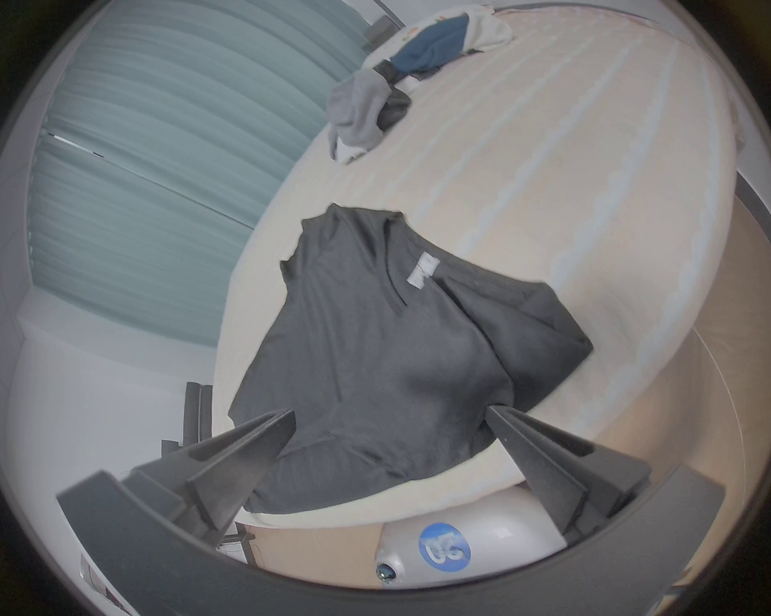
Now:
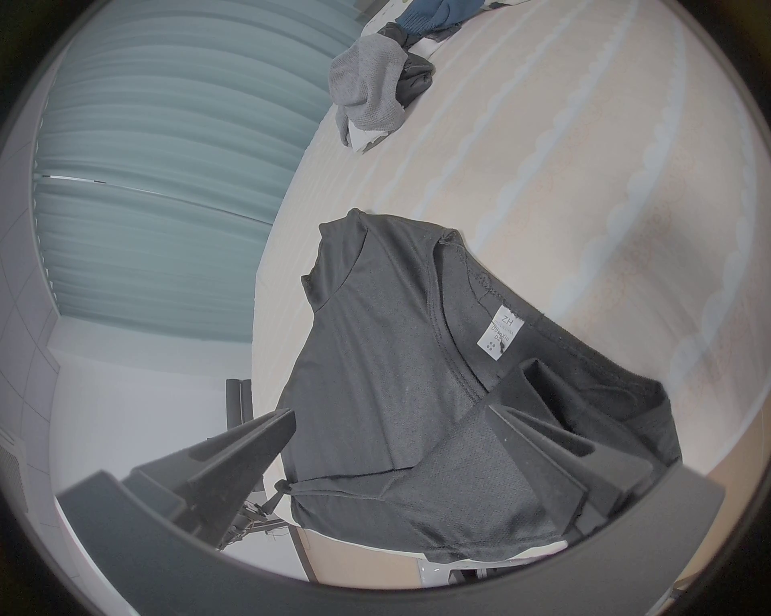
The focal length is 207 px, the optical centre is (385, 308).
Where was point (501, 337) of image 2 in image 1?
[423, 273]
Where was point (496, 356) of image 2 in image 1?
[420, 286]
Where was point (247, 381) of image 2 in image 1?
[208, 386]
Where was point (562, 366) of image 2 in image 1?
[464, 283]
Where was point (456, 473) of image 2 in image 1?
[389, 383]
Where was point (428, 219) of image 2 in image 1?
[384, 208]
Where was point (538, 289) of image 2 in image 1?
[450, 241]
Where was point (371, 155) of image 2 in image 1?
[351, 166]
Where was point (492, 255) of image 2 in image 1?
[423, 226]
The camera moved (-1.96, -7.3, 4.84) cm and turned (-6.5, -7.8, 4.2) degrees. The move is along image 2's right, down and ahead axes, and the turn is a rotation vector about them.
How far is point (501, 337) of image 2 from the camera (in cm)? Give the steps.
Same point in image 1: (423, 273)
Lens distortion: too large to triangulate
Depth: about 12.5 cm
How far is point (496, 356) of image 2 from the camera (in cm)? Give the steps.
Same point in image 1: (420, 286)
Lens distortion: too large to triangulate
Depth: about 12.4 cm
